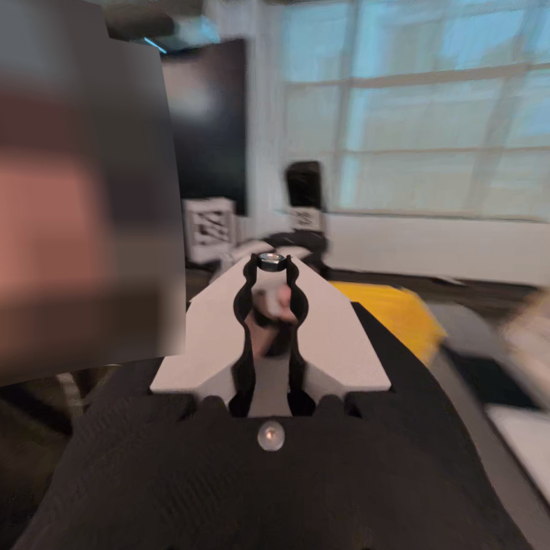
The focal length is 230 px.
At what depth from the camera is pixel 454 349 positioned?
1.916 feet

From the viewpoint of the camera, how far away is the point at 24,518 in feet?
0.936

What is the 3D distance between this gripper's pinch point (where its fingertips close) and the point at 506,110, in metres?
3.474

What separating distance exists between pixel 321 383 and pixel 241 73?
1.704 m

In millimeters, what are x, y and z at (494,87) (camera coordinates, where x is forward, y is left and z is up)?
(2213, -2103, 1801)

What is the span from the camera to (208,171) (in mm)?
1536

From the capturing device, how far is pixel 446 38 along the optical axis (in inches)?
85.29

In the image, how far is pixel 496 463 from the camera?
0.348 m

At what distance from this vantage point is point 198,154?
1514 mm

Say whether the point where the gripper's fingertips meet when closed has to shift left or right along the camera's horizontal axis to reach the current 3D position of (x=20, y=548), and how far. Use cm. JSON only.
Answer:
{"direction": "left", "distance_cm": 4.2}

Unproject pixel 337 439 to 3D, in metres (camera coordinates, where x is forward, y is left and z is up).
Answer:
(0.049, -0.013, -0.035)

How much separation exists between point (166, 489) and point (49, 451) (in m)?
0.426

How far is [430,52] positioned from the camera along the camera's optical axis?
2.226m

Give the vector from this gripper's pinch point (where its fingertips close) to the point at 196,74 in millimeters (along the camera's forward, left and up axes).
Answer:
(1196, 456, 1156)

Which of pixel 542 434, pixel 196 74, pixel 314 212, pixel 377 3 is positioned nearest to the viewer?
pixel 314 212

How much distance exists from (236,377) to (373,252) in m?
3.145

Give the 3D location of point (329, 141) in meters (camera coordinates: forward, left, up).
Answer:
(2.668, -0.631, 1.545)

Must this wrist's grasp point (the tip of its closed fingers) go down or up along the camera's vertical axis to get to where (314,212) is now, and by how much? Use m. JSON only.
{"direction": "up", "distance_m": 0.060}

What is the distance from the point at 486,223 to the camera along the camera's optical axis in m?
2.574

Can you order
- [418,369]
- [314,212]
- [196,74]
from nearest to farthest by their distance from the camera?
[418,369] < [314,212] < [196,74]

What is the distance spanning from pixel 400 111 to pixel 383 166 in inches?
21.02

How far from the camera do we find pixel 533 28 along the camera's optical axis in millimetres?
2023

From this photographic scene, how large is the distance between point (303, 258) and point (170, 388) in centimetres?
17.3

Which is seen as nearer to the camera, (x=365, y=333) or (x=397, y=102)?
(x=365, y=333)

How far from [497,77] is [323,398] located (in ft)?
11.608

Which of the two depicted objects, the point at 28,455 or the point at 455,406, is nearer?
the point at 28,455
